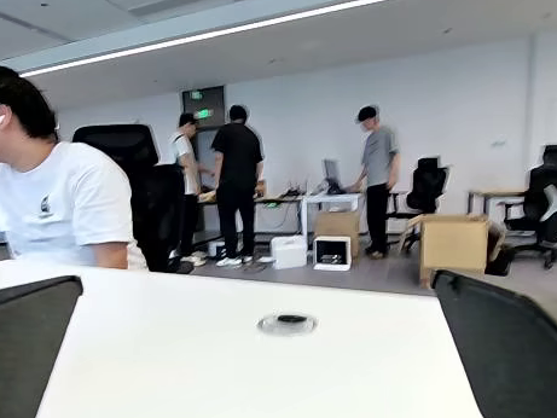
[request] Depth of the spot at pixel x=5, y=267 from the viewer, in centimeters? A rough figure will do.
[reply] About 73 centimeters from the camera.
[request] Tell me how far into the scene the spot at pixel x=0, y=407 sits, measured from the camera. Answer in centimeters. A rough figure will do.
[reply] The camera is 6 centimeters from the spot at pixel x=0, y=407.
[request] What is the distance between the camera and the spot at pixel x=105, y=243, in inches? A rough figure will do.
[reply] 36 inches or so.
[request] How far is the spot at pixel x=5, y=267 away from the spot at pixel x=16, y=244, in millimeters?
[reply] That's roughly 265 millimeters.
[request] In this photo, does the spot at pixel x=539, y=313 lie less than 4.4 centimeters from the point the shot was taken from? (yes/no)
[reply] no
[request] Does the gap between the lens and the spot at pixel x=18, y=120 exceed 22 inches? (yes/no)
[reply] yes
